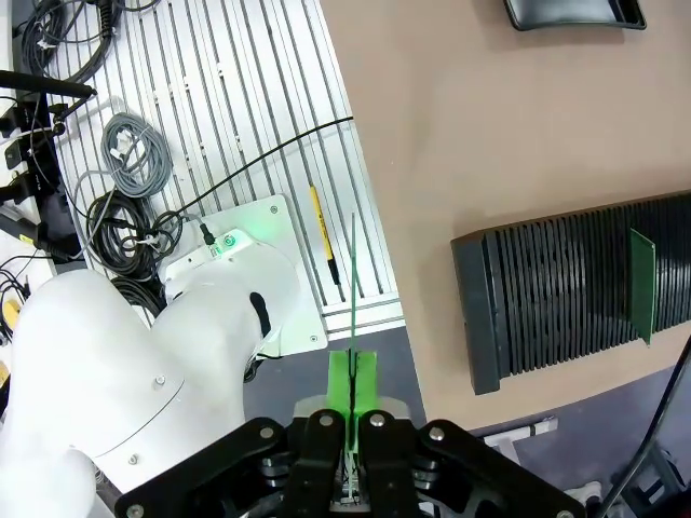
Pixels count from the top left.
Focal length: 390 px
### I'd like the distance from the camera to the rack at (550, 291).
about 39.9 cm

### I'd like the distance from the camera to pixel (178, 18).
about 48.7 cm

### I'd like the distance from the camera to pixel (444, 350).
about 45.2 cm

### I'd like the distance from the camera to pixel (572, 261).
about 38.7 cm

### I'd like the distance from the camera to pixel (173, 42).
about 49.9 cm

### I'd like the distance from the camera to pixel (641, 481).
about 140.8 cm

